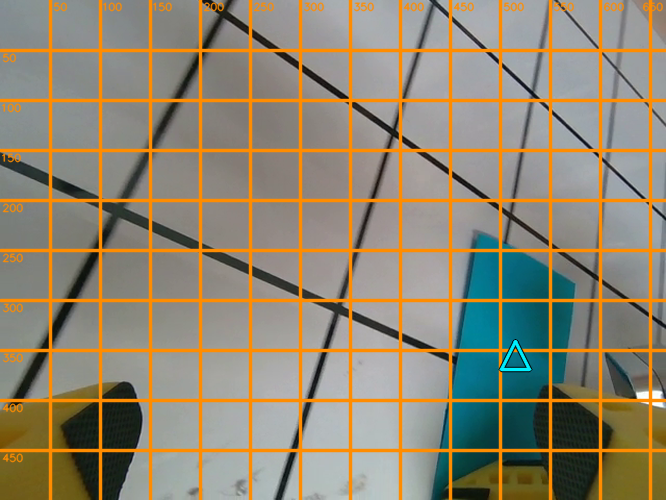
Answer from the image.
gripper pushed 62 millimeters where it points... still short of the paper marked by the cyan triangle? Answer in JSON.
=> {"answer": true}
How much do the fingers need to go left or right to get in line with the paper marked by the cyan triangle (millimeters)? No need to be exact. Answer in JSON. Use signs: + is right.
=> {"right_mm": 109}
